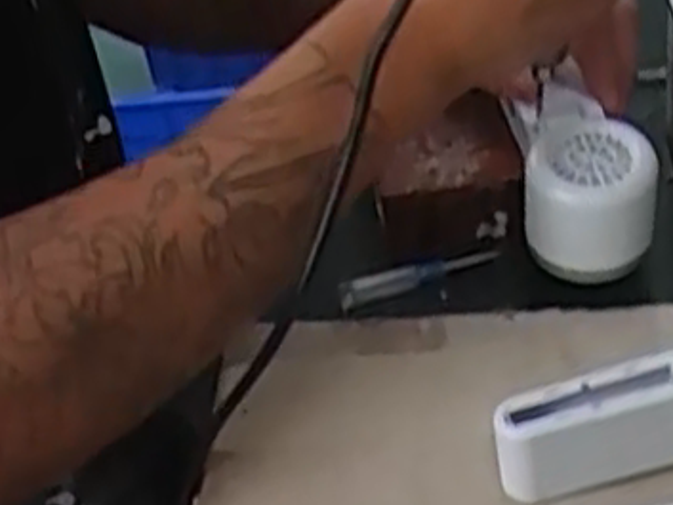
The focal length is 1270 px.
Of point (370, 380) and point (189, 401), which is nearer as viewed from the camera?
point (370, 380)

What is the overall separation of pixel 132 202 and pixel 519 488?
7.12 inches

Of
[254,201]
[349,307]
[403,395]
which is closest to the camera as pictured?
[254,201]

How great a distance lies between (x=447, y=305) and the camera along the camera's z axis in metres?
0.59

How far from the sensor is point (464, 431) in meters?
0.51

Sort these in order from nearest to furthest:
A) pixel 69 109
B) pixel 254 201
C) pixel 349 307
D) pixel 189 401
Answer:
pixel 254 201 < pixel 349 307 < pixel 189 401 < pixel 69 109

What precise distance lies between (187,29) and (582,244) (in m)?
0.33

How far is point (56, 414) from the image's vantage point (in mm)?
427

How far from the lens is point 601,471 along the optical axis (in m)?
0.48

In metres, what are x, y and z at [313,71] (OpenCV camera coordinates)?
(-0.008, -0.067, 0.475)

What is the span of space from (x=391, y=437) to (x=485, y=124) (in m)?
0.18

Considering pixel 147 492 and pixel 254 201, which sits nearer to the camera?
pixel 254 201

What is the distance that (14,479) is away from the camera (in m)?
0.44

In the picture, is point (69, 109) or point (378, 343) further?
point (69, 109)

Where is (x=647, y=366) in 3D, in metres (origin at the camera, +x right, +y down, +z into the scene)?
(0.120, 0.044, 0.483)

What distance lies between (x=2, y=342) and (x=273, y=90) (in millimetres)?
134

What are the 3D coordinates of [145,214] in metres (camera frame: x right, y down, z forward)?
(-0.067, -0.013, 0.454)

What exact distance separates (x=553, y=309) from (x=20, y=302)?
25.4cm

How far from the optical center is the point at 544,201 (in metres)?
0.55

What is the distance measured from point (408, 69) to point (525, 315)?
0.544 ft

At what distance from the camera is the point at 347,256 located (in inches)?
23.83

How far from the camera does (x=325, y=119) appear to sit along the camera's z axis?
0.47 meters

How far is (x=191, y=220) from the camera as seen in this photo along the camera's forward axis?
0.46 m
